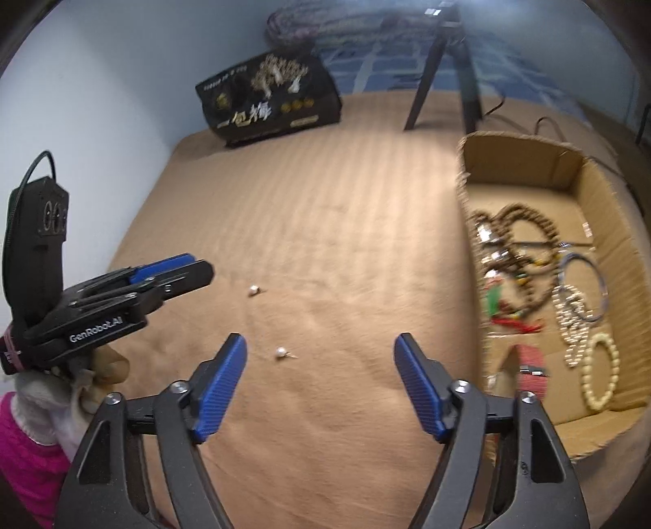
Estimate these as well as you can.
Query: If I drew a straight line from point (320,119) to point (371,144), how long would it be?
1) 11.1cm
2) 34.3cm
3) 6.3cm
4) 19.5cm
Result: 1
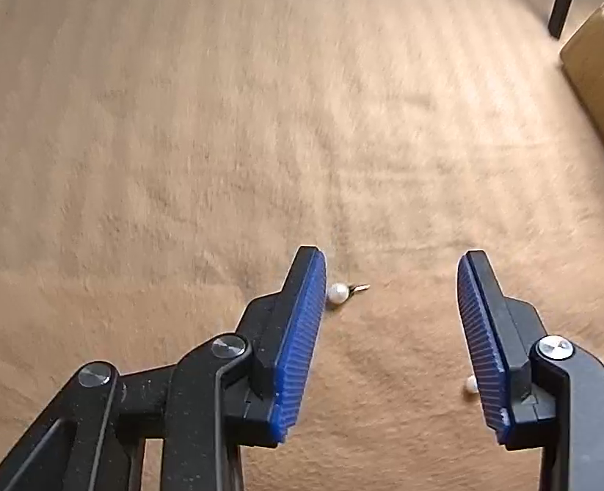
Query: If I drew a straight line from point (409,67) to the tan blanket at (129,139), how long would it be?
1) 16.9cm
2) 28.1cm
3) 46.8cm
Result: 1
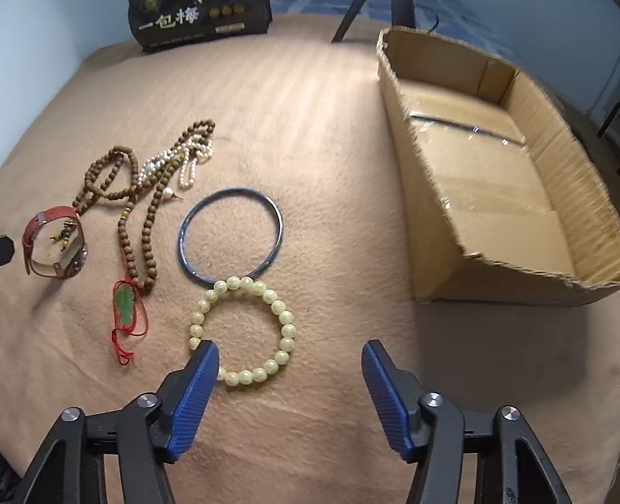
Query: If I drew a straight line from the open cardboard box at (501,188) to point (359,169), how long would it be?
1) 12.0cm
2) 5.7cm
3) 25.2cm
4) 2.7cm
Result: 1
